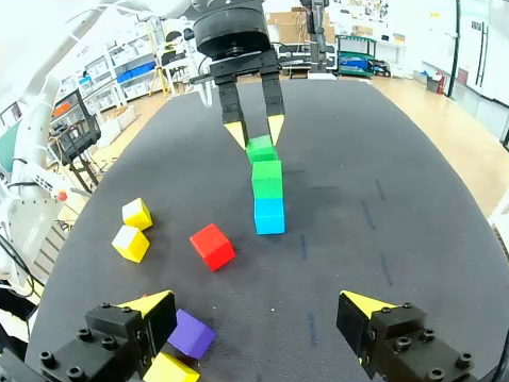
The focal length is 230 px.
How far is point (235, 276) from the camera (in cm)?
21.7
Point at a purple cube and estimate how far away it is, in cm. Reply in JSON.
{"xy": [192, 337], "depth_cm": 15.0}
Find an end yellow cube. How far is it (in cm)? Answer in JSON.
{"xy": [135, 212], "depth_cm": 25.1}
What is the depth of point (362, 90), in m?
0.54
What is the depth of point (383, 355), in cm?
5.4
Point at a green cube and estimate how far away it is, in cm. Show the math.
Pixel: (268, 181)
Edge pixels: (253, 180), (281, 178)
Apparent size = sqrt((281 - 253)^2 + (180 - 178)^2) = 28 px
Actual size ≈ 2.8 cm
Depth = focal length * actual size / apparent size = 230 * 2.8 / 28 = 23.0 cm
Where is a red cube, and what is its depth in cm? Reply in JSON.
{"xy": [211, 244], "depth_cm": 21.0}
